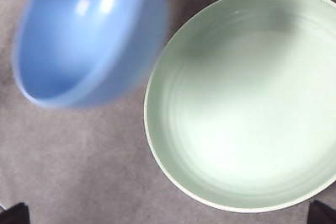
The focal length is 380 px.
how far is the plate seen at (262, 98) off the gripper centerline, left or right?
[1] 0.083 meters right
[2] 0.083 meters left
1
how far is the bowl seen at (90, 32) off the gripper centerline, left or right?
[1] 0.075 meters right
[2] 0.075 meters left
2
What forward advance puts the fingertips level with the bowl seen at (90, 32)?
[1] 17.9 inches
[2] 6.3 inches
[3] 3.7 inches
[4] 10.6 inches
4
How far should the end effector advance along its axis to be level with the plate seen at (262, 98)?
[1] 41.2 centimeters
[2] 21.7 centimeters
2
